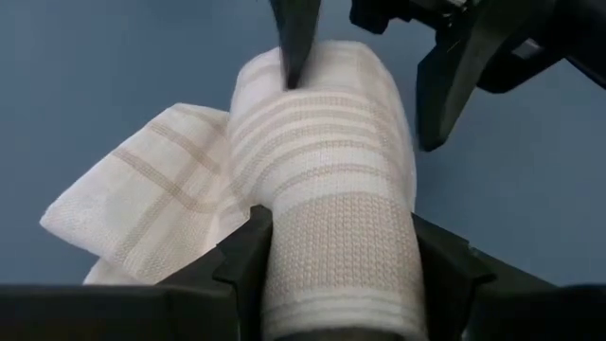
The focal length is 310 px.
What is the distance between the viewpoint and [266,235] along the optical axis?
0.08 metres

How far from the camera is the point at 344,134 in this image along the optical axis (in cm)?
9.5

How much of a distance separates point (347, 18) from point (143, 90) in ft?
0.62

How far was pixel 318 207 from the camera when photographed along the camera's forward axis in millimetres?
81

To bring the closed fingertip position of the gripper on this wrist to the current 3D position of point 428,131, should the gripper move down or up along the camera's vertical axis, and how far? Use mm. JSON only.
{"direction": "up", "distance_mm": 34}

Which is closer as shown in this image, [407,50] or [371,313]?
[371,313]

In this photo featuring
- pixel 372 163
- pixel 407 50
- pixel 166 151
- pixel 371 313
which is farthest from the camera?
pixel 407 50

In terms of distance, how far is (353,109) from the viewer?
0.10 metres

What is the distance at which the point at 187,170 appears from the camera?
0.526 feet

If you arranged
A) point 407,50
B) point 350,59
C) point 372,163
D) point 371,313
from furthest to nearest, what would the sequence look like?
point 407,50 → point 350,59 → point 372,163 → point 371,313

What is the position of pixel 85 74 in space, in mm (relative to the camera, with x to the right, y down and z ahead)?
(-149, -68, 206)

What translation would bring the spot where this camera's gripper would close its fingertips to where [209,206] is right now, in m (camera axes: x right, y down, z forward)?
(-0.058, -0.003, 0.044)

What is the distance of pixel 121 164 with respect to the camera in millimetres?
151

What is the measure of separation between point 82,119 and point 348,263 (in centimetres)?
18.9

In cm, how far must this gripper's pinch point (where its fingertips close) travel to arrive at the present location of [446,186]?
9.4

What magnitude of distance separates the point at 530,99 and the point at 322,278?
23.8 centimetres

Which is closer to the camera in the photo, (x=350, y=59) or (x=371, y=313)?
(x=371, y=313)

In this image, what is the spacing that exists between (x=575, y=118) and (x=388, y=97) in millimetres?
186

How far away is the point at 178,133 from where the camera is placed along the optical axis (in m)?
0.17

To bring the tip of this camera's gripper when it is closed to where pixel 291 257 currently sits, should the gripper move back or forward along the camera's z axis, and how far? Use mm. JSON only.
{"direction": "back", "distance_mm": 34}

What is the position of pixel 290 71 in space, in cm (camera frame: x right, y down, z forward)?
(-0.6, -3.7, 11.0)

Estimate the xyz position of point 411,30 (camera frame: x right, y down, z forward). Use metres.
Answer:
(0.097, -0.131, 0.279)

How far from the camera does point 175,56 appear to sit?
225 millimetres

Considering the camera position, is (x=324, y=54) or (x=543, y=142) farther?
(x=543, y=142)

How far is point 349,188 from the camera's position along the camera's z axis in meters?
0.08

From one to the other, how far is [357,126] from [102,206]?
12.0cm

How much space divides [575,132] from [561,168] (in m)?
0.04
